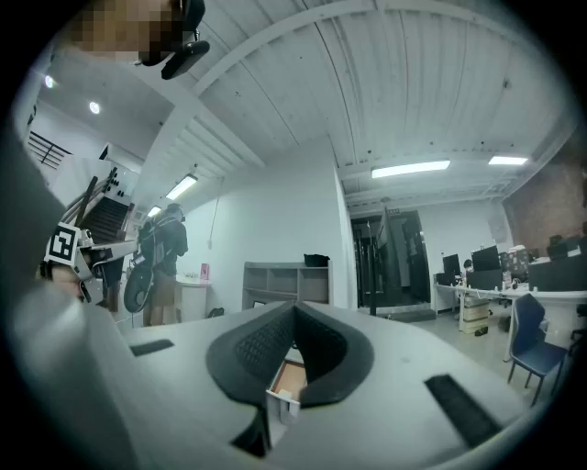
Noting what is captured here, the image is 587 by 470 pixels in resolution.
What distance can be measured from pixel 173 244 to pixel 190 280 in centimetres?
63.8

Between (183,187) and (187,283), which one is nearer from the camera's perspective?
(187,283)

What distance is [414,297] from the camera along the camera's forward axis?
2.733 m

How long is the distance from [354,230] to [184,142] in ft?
15.044

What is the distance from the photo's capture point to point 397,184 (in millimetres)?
2320

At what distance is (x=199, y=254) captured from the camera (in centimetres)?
208.9

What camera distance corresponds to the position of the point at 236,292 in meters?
1.537

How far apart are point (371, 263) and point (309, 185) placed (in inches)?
42.78

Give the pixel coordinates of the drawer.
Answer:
[284,381]

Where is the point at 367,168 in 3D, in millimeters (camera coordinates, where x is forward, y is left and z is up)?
(1985, -1180, 1008)

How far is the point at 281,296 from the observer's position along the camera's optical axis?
1.279 meters

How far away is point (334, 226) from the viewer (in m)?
1.250

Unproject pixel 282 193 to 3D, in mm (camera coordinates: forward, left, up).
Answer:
(1623, 139, 449)

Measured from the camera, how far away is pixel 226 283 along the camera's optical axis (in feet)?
5.414

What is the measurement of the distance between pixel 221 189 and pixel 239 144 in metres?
1.048

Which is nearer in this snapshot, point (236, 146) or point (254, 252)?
point (254, 252)

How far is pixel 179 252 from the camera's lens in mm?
1246

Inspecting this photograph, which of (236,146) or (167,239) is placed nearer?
(167,239)
